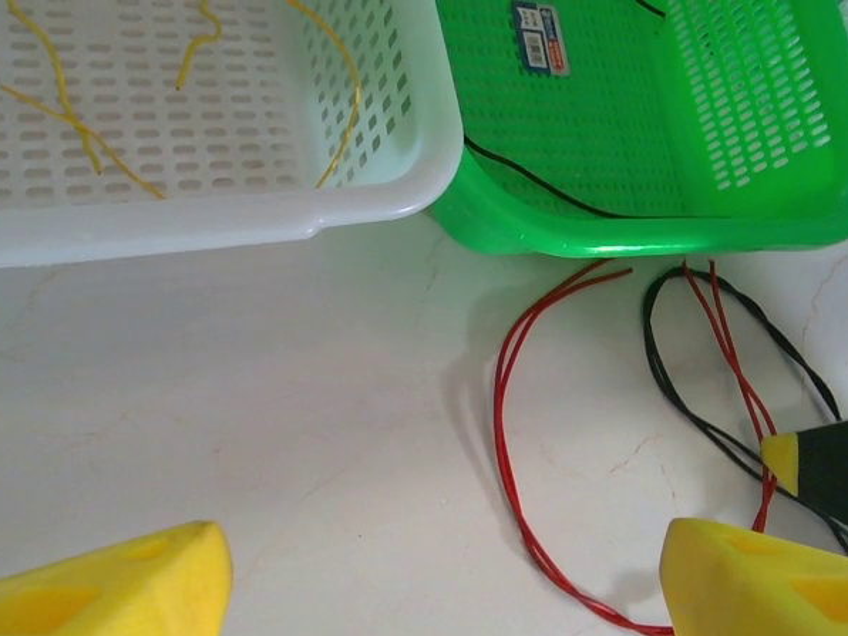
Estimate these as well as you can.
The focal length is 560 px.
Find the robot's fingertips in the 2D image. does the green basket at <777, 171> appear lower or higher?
Higher.

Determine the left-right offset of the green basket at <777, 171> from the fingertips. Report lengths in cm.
Right 20.4 cm.

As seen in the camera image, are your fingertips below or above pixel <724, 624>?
Above.

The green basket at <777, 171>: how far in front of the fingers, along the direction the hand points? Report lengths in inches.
11.1 in.

